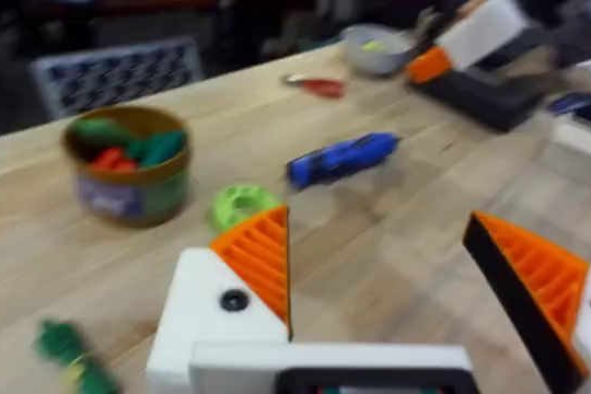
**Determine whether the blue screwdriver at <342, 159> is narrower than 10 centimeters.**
yes

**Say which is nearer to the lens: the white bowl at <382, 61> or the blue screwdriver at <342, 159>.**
the blue screwdriver

